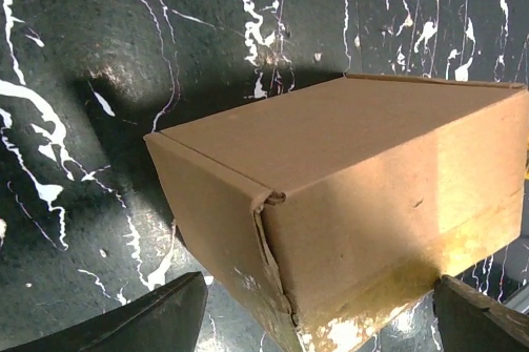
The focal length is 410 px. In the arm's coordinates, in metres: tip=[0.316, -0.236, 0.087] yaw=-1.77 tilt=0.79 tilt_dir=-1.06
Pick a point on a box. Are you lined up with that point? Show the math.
Box: pixel (326, 199)
Going straight down, the gripper lands at: (317, 281)
Gap right in the image ≈ -0.018 m, after correcting for the viewing angle (in raw pixels, the point is right of the landing spot)
Gap up in the image ≈ 0.042 m
Image right, in the arm's axes = (cos(yaw), sin(yaw)) = (cos(-1.77), sin(-1.77)) = (-0.198, -0.980)
Image up, in the arm's axes = (-sin(yaw), cos(yaw)) = (0.980, -0.198)
Move = gap right × image right + gap up × image up = -0.018 × (-0.198, -0.980) + 0.042 × (0.980, -0.198) = (0.045, 0.009) m
New position = tip + move = (0.316, -0.236) + (0.045, 0.009) = (0.361, -0.227) m
Length of the move = √(0.045² + 0.009²) = 0.046 m
Lined up (within 0.02 m)? 0.046 ≥ 0.02, so no
